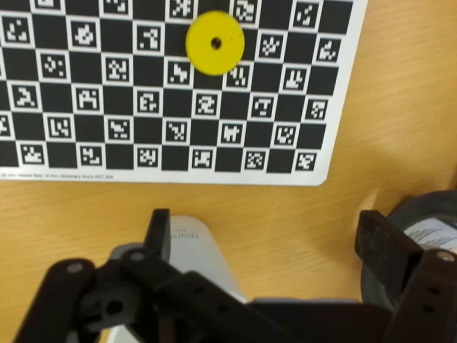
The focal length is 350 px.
true width of the round yellow block at (215, 35):
36mm
direct distance the round yellow block at (215, 35)–the checkered board at (52, 89):
111mm
